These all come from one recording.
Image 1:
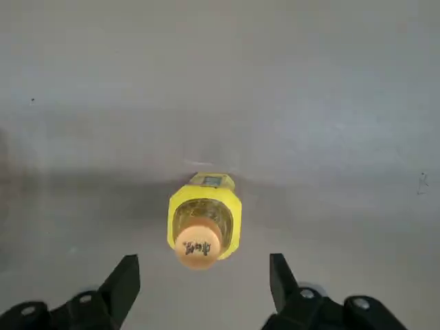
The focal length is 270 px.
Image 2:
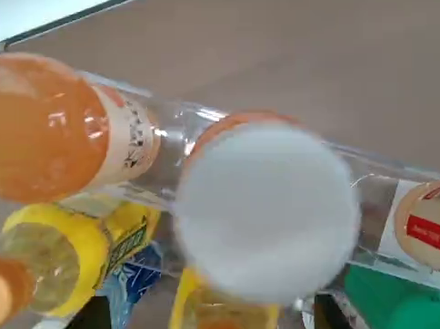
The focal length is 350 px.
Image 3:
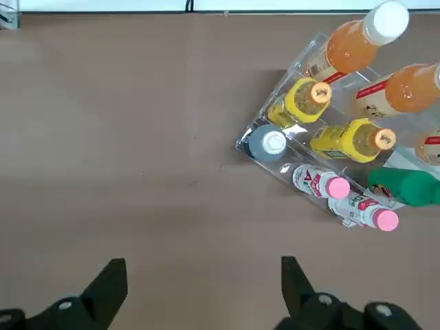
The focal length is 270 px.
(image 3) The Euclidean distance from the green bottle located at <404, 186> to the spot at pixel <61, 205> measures 30.0 inches.
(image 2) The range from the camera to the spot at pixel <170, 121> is 10.3 inches.
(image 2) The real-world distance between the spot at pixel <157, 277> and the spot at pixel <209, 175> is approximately 16.2 inches.
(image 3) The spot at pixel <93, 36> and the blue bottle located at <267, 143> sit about 20.5 inches from each other.
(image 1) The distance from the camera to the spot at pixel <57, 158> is 14.8 inches.
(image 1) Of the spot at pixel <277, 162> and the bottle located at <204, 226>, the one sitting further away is the spot at pixel <277, 162>.
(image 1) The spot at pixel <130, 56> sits 14.4 inches from the camera.
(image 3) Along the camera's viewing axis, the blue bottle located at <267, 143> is 17.6 inches out.
